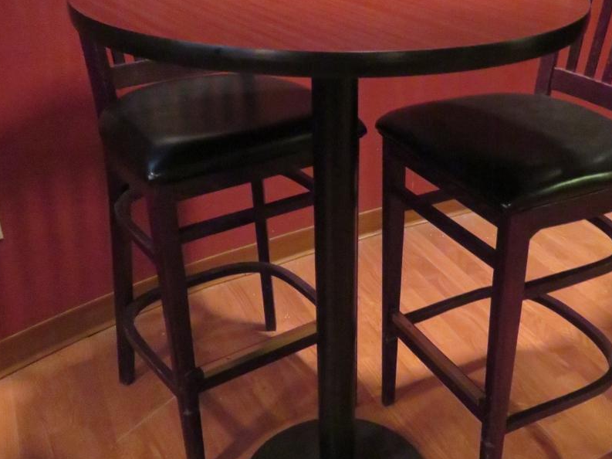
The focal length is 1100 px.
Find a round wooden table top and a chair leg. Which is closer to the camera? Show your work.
Round wooden table top: at (329, 11), depth: about 174.1 cm
Chair leg: at (500, 353), depth: about 203.7 cm
Comparison: 174.1 < 203.7
Closer to the camera: round wooden table top
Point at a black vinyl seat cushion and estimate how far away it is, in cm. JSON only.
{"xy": [517, 146], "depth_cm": 200.9}
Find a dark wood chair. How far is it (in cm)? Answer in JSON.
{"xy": [558, 164], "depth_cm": 196.0}
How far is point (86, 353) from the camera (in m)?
2.655
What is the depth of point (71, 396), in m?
2.507
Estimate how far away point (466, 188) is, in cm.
197.8
